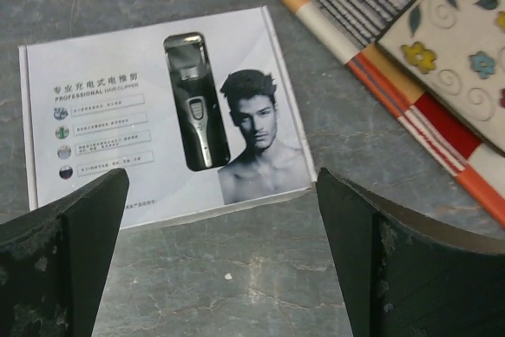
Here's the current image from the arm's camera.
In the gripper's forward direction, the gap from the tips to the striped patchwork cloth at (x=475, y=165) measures 14.7 cm.
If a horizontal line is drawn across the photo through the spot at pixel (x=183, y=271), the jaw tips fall above it.
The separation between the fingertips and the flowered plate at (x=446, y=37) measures 43.9 cm.
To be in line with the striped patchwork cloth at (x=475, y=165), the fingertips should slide 30.4 cm right.
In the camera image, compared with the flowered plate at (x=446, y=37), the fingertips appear lower.
